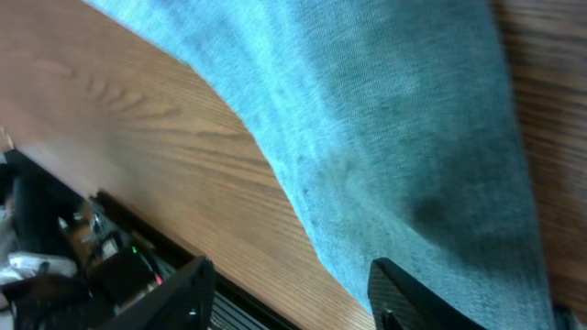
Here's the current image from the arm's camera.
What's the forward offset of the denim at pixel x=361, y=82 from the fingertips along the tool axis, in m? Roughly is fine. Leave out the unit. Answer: 0.06
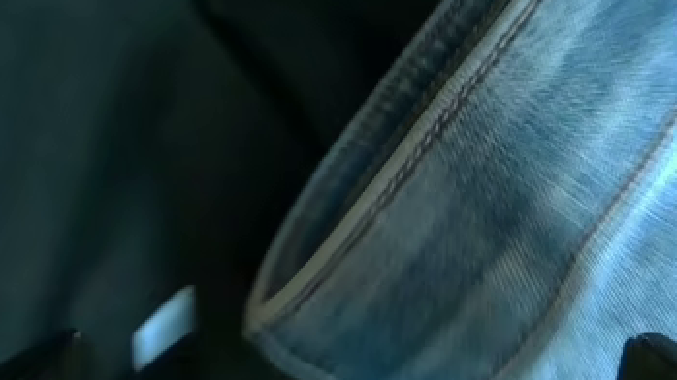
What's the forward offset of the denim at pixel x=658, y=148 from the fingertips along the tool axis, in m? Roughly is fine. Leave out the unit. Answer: 0.04
